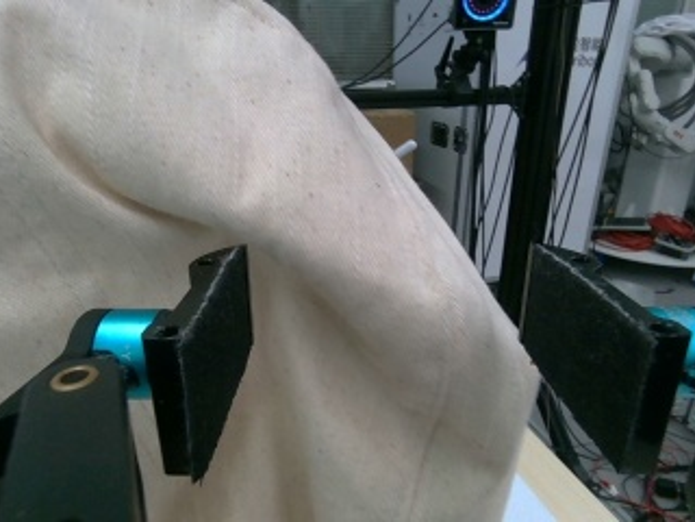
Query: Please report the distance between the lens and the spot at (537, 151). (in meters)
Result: 1.218 m
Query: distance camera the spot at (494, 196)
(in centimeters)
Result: 140.1 cm
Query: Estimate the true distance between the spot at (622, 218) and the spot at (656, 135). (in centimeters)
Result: 52.1 cm
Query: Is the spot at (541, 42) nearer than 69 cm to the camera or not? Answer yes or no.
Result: no
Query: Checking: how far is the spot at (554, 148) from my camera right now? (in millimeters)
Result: 1219 mm
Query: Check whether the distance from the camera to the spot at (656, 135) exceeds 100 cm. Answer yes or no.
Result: yes
